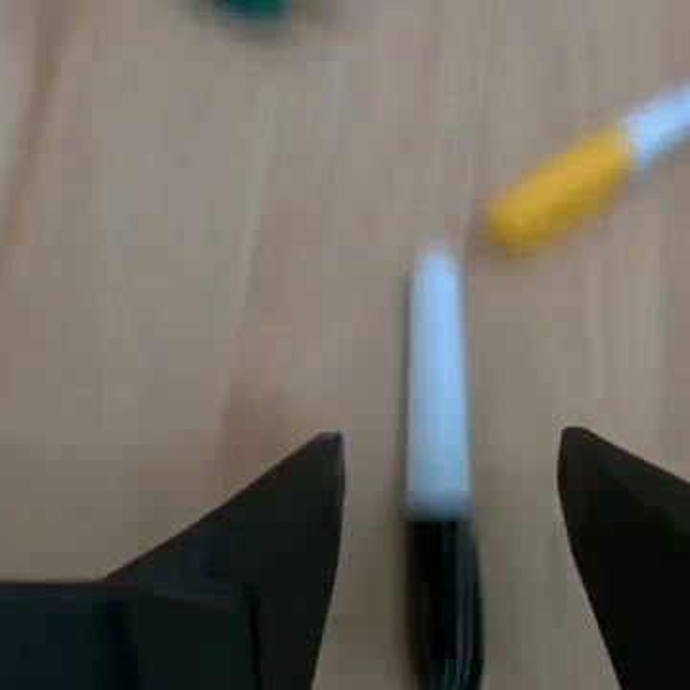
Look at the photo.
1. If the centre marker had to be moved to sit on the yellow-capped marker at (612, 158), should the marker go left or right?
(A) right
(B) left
(A)
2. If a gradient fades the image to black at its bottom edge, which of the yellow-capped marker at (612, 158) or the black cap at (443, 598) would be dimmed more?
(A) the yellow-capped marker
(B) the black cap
(B)
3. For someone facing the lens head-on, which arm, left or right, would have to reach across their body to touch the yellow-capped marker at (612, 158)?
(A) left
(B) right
(B)
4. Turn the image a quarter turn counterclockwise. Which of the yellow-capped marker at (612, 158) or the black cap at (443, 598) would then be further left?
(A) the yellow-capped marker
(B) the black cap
(A)
